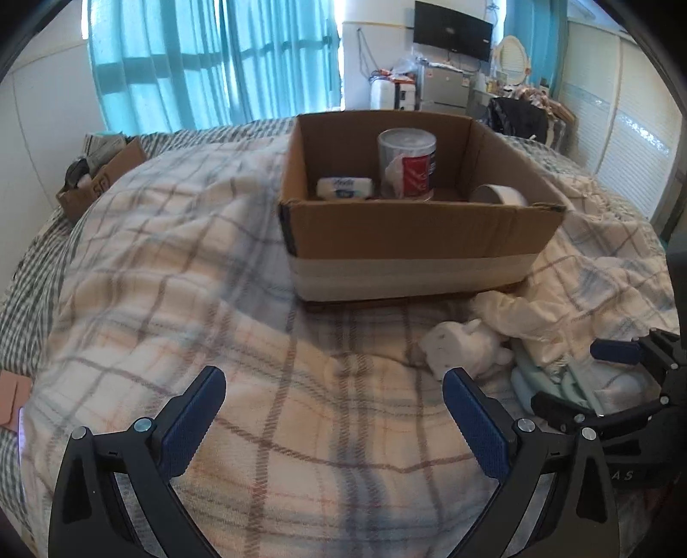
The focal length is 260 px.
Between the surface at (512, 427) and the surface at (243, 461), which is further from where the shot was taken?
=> The surface at (243, 461) is further.
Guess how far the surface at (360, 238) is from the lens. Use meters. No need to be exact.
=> Depth: 0.15 metres.
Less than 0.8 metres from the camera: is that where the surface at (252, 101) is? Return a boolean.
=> false
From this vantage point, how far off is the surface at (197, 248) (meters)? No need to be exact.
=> It's about 0.20 metres away.
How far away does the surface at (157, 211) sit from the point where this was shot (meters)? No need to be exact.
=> I'd estimate 0.26 metres.
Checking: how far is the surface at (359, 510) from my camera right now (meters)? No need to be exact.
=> The depth is 0.10 metres.
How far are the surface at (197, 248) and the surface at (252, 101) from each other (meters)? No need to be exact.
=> I get 2.35 metres.
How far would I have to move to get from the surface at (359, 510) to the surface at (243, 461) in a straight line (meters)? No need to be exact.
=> My estimate is 0.06 metres.
